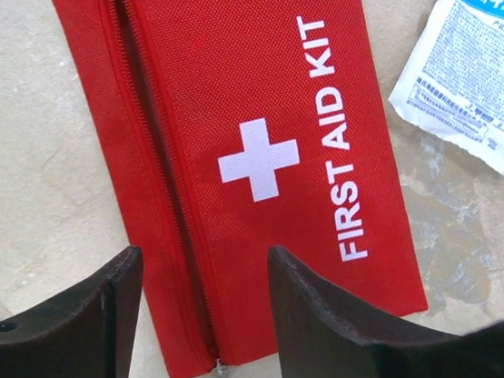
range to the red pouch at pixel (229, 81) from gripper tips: 7.4 cm
